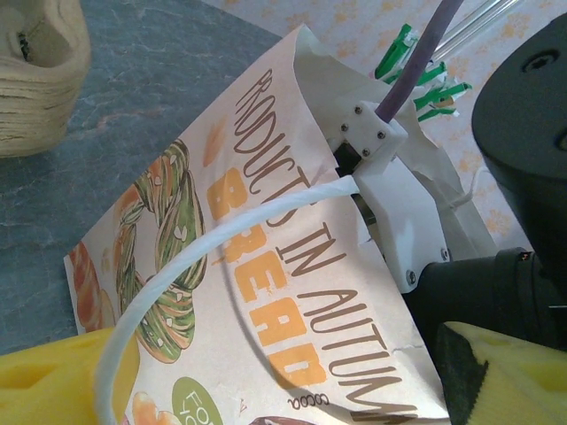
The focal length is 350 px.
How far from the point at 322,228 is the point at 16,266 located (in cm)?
27.7

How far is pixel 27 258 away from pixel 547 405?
33.6 cm

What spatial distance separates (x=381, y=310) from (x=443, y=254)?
0.071 meters

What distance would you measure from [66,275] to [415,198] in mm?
285

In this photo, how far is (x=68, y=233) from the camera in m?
0.308

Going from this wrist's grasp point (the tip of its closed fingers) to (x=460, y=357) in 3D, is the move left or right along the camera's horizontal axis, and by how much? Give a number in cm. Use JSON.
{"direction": "right", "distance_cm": 4.1}

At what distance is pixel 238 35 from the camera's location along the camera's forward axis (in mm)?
587

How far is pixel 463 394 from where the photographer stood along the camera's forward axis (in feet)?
0.259

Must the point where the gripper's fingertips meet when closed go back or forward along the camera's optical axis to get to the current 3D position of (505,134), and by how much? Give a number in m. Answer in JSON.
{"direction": "back", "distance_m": 0.030}

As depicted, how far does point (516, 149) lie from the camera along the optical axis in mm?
60

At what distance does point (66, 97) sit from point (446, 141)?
78.9 centimetres

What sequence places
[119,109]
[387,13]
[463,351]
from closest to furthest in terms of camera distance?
[463,351], [119,109], [387,13]

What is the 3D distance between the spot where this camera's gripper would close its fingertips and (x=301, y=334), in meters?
0.029

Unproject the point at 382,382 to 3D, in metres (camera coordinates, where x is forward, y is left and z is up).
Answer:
(0.104, -0.031, -0.051)

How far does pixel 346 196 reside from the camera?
0.115 metres

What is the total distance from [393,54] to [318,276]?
422 mm

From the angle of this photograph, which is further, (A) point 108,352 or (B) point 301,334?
(B) point 301,334

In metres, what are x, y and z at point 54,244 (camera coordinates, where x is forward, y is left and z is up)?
(0.298, 0.194, -0.027)

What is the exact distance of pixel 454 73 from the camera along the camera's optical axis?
79.2 cm

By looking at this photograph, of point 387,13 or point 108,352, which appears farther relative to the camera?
point 387,13

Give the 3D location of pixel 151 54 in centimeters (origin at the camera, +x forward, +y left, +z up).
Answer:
(45.1, 16.7, 20.7)

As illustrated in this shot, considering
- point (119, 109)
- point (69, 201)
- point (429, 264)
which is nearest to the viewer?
point (429, 264)

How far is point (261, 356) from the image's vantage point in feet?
0.425

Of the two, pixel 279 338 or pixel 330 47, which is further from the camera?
pixel 330 47

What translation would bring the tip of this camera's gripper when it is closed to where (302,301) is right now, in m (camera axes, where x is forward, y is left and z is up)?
(0.027, -0.007, 0.004)

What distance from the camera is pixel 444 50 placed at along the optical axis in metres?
0.789

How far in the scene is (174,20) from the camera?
0.503 metres
